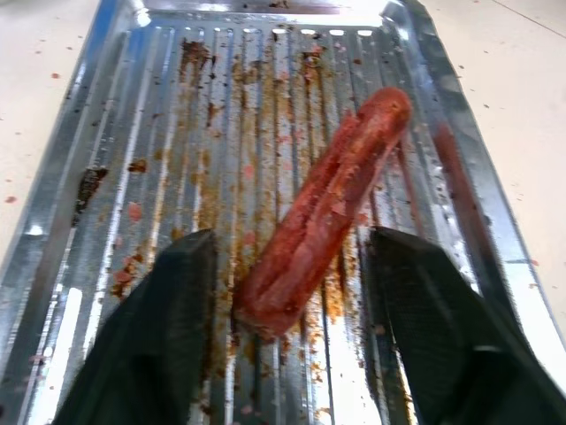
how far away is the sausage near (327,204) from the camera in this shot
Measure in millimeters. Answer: 96 mm.
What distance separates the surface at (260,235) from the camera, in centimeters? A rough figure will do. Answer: 10 cm.
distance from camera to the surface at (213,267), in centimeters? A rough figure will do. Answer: 10 cm.
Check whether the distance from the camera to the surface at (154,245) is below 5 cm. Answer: No.
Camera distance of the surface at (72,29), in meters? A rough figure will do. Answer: 0.15 m.
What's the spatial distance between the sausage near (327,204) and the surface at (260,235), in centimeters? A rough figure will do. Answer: 2 cm.
